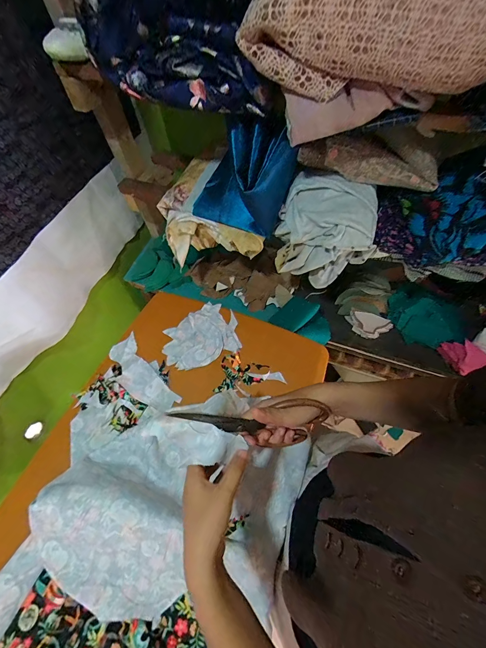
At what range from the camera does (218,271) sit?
83.1 cm

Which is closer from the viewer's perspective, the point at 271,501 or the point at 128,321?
the point at 271,501

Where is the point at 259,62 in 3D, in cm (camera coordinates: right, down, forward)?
(2.0, -32.8, 35.3)

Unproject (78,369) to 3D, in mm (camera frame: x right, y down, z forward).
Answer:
(-551, 154, 941)

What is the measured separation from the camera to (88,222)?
30.80 inches

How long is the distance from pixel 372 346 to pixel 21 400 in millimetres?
950

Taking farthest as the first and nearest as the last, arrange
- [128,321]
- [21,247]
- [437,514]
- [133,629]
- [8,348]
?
[128,321] → [8,348] → [21,247] → [133,629] → [437,514]

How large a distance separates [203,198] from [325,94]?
0.949 feet

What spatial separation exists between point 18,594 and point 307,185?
2.774 ft

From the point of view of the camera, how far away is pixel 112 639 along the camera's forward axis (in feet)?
1.352

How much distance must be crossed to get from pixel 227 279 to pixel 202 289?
3.12 inches

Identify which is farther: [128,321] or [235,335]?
[128,321]

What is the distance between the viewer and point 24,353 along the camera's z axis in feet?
2.363

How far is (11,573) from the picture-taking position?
1.472ft

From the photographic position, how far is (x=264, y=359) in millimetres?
622

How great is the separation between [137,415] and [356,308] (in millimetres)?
599

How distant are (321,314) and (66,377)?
32.44 inches

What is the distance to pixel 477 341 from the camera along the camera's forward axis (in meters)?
0.651

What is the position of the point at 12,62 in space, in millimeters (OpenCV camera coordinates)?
(-426, -483, 519)

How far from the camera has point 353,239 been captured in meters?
0.513

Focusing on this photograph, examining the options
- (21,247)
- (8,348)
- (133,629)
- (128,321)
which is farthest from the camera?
(128,321)

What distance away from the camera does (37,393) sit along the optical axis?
31.67 inches

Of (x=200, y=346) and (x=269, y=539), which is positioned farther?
(x=200, y=346)
